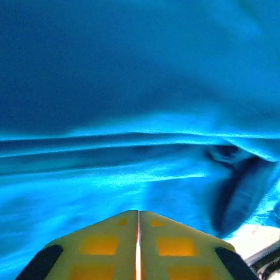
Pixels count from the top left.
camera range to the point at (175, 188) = 0.153m
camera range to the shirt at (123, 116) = 0.096m
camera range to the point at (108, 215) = 0.139m
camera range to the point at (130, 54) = 0.093m
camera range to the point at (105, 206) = 0.134m
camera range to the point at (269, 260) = 0.373m
